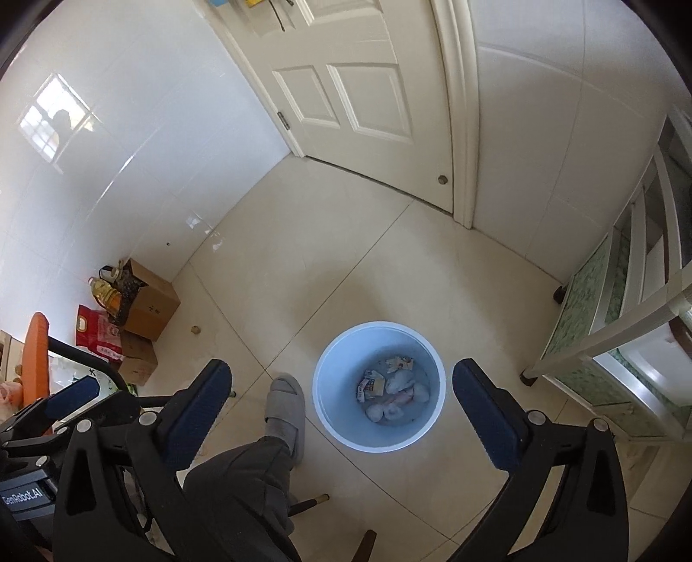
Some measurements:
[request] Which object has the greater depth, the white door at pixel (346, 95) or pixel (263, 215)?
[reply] Pixel (263, 215).
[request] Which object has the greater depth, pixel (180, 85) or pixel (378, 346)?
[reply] Pixel (180, 85).
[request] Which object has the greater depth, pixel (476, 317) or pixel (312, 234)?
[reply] Pixel (312, 234).
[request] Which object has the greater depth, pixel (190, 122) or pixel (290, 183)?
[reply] Pixel (290, 183).
